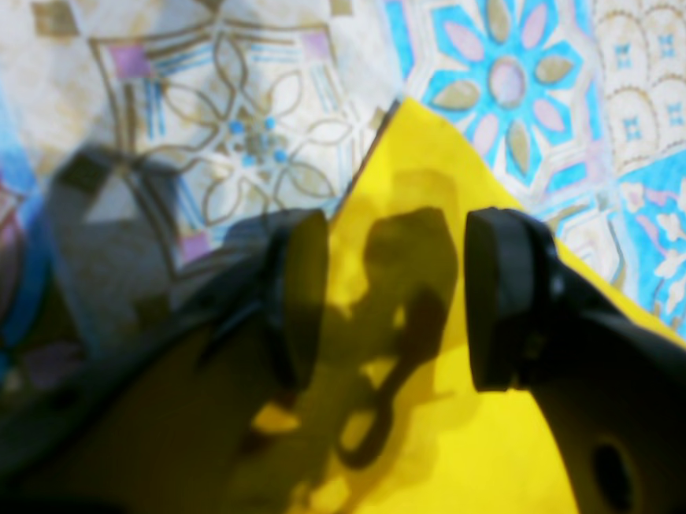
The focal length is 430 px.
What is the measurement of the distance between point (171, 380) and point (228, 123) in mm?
68

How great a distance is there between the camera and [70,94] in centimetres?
10.3

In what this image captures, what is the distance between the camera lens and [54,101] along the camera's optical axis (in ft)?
0.334

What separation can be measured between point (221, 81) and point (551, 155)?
10.9 centimetres

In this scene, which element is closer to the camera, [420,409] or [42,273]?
[42,273]

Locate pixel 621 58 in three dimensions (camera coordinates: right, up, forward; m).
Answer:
(0.109, 0.078, 0.153)

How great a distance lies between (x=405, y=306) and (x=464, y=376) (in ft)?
0.110

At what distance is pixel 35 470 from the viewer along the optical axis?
0.169 ft

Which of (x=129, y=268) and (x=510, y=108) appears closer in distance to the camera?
(x=129, y=268)

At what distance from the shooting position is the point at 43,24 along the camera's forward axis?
101 millimetres

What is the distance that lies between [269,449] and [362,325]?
0.041 metres

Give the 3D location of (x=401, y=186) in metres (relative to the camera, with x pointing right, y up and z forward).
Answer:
(0.018, 0.021, 0.126)

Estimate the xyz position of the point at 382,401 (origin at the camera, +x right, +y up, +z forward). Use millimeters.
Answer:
(12, -44, 127)

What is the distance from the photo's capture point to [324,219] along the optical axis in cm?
11.5

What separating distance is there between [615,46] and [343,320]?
147mm

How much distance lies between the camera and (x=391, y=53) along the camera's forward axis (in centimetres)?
12.5

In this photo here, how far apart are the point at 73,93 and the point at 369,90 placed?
0.069 m

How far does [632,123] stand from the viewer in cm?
15.6

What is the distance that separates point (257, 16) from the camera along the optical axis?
114mm

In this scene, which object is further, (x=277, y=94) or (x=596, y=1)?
(x=596, y=1)

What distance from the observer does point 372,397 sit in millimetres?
126
